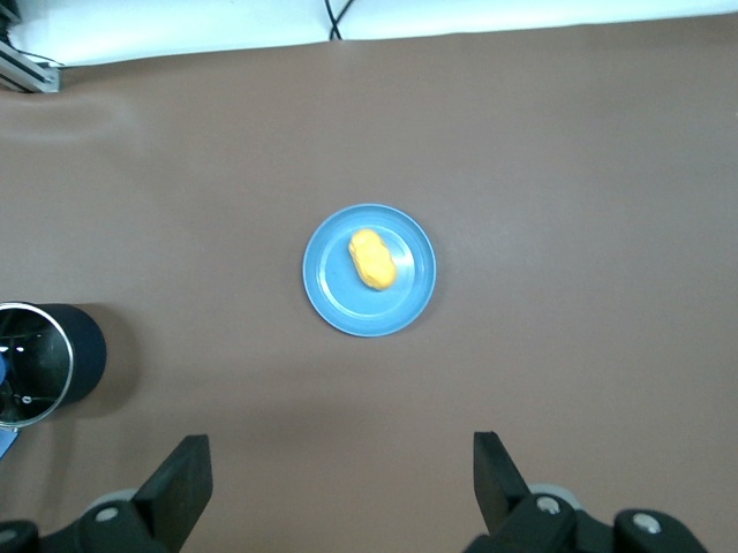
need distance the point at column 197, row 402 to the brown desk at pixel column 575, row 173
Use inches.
26.8

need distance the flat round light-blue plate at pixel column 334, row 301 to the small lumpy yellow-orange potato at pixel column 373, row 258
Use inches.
3.7

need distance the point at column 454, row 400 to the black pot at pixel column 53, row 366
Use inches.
23.8

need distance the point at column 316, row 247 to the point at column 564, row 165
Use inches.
15.8

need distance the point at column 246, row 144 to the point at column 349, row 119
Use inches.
6.6

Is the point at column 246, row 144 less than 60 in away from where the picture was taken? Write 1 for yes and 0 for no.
1

